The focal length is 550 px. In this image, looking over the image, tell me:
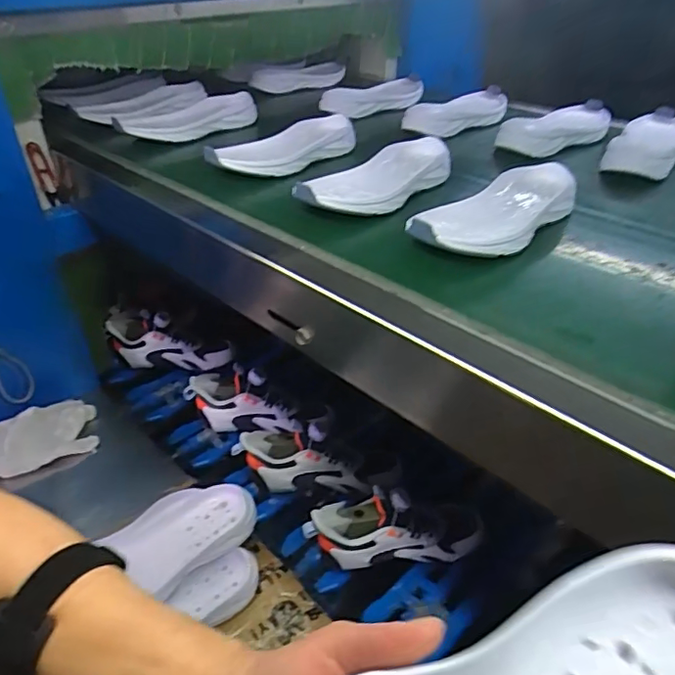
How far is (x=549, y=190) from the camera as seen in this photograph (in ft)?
1.899

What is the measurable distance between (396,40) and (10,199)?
2.525 ft

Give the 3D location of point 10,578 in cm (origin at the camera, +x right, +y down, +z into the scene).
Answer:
(-17.3, 12.8, 29.2)

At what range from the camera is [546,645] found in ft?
0.710

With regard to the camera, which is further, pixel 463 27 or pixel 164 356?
pixel 463 27

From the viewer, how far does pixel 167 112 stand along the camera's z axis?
0.848 m

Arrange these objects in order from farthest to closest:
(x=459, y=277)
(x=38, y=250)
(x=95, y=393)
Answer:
(x=95, y=393), (x=38, y=250), (x=459, y=277)

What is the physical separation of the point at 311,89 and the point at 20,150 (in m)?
0.538

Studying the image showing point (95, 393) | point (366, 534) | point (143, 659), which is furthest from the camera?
point (95, 393)

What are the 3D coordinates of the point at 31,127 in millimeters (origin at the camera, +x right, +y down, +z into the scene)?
(-403, -277, 727)

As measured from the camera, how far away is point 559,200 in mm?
544

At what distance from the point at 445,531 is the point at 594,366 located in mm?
390

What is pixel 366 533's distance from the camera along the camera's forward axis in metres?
0.652

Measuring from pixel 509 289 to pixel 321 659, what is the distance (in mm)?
315

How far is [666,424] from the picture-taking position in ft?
1.092

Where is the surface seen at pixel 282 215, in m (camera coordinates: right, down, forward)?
(-0.061, -0.135, 0.610)

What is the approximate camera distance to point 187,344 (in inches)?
38.22

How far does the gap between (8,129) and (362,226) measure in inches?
19.48

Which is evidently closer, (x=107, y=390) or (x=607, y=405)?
(x=607, y=405)

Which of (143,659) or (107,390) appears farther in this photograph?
(107,390)

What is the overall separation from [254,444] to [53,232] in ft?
1.396

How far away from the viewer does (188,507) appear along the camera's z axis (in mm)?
668

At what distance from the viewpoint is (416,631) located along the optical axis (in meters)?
0.235
